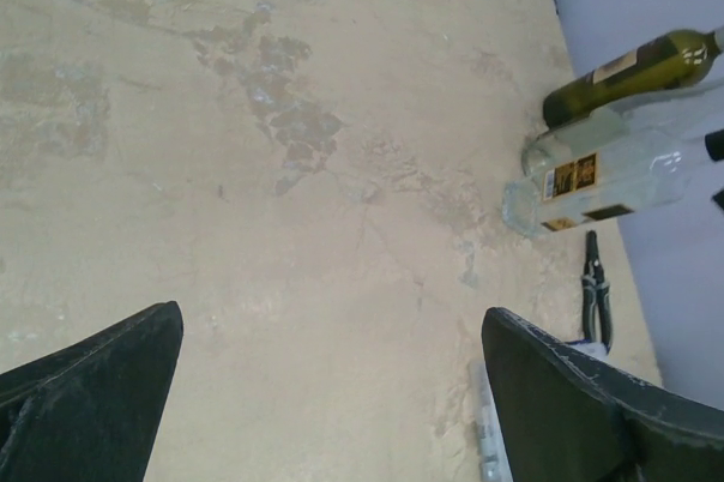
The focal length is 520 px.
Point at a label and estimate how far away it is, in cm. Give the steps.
Position in the image: (571, 178)
Edges: (544, 186), (597, 168)
Apparent size = sqrt((597 - 544)^2 + (186 - 168)^2) = 56 px
Actual size: about 6.5 cm
Depth = focal length * actual size / apparent size = 520 * 6.5 / 56 = 60.4 cm
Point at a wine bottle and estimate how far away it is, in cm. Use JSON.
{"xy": [669, 64], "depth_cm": 61.4}
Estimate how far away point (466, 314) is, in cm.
58.4
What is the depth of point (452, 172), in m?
0.62
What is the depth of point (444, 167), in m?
0.62
